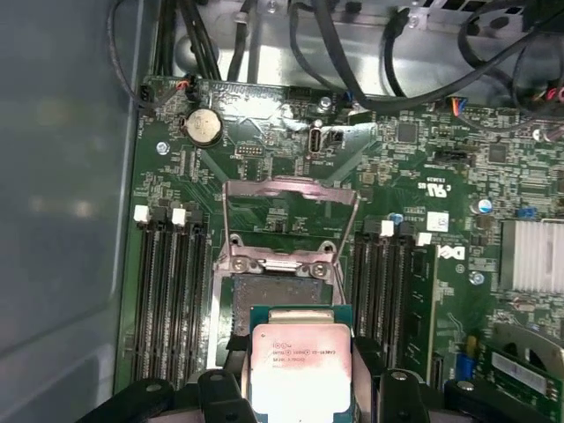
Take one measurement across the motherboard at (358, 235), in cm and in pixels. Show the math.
Real size: about 24.0 cm
Edges: (128, 235), (536, 235)
Size in the image = 536 - 128 = 408 px
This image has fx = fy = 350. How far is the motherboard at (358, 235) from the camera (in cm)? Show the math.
Distance = focal length * real size / size in the image = 350 * 24.0 / 408 = 20.6 cm
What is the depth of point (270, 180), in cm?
20.6
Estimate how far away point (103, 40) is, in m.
0.164
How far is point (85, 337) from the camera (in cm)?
17.1
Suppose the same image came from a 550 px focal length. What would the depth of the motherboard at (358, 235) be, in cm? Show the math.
Distance = focal length * real size / size in the image = 550 * 24.0 / 408 = 32.4 cm
